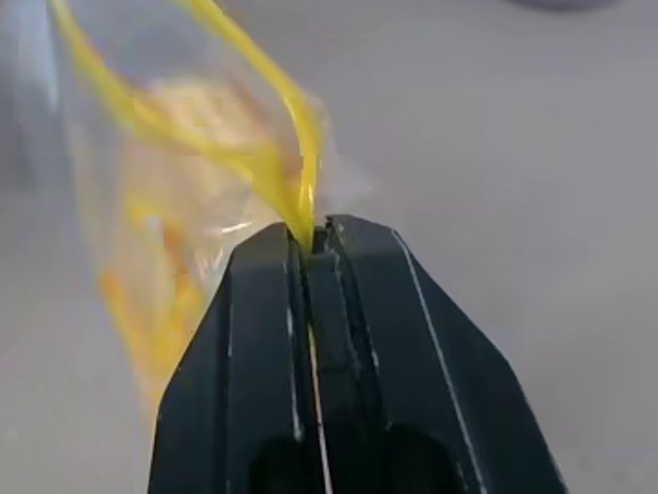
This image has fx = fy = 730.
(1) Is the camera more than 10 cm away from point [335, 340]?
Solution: nope
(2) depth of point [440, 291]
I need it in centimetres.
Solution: Looks like 7.7 cm.
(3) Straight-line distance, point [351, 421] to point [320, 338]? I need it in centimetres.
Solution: approx 0.9 cm
